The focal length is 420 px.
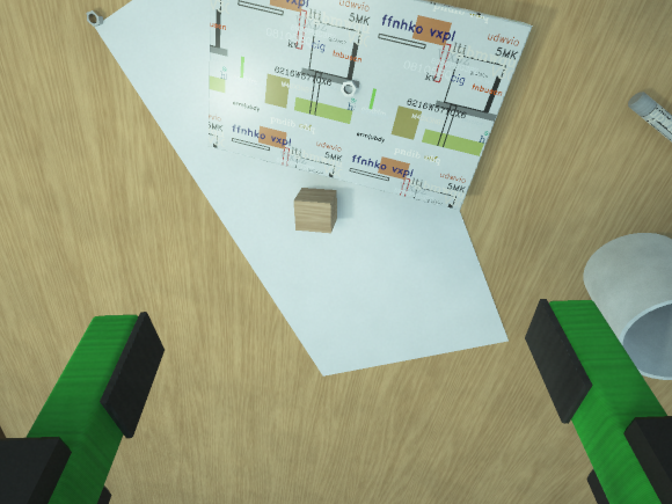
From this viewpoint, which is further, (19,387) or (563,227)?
(19,387)

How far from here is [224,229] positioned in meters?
0.407

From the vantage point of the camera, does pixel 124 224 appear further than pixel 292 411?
No

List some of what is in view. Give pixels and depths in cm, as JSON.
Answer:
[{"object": "nut", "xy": [343, 88], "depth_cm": 28.2}, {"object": "block", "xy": [315, 210], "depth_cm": 34.3}, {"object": "mug", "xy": [666, 278], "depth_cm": 28.1}, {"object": "box", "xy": [372, 42], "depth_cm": 26.8}]

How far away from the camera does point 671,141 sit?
28.3 cm

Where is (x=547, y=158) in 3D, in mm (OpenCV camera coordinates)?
(158, -71, 311)

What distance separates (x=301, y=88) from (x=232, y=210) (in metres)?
0.143

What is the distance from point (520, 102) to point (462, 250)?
0.129 metres

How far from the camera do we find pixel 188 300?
1.541 feet

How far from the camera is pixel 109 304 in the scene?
499mm

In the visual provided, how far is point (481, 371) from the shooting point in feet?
1.448

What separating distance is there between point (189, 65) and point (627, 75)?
1.026 feet

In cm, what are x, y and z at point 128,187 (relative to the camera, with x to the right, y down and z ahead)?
(-19.8, -6.2, 40.2)

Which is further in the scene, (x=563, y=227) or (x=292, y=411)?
(x=292, y=411)

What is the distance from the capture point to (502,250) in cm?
36.1

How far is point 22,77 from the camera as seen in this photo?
0.360 meters

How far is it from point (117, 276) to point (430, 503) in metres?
0.506

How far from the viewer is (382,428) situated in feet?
1.720
